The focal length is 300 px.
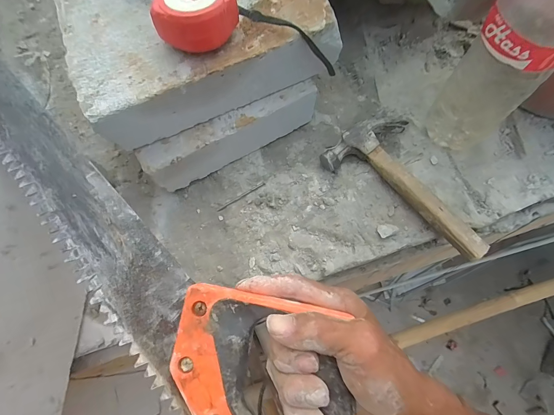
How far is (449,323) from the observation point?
54.65 inches

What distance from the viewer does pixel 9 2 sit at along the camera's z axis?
0.599 meters

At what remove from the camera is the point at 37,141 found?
26.7 centimetres

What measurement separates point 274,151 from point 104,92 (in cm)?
23.5

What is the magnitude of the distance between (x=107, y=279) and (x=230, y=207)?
0.222 m

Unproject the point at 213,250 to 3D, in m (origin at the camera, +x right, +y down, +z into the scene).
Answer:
(-0.089, 0.060, 0.420)

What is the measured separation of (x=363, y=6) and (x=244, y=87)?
352mm

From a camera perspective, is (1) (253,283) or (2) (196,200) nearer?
(1) (253,283)

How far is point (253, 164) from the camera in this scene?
459 mm

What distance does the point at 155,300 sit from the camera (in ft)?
0.755

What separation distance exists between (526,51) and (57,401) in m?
0.609

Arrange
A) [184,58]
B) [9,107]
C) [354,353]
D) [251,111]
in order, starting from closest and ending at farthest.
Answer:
[354,353] → [9,107] → [184,58] → [251,111]

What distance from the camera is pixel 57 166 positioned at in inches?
10.23

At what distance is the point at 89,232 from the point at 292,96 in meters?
0.293

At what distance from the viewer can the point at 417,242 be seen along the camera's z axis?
0.408 meters

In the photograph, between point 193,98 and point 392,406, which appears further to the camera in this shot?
point 193,98

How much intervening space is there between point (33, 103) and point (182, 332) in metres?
0.248

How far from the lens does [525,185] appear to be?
42.8 centimetres

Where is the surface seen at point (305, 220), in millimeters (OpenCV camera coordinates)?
(40, 18, 429)

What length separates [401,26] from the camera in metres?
0.545

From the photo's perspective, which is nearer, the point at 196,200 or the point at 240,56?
the point at 240,56

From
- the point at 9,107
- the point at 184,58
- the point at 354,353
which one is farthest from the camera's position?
the point at 184,58

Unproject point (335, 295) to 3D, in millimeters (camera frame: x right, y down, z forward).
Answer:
(44, 67, 226)
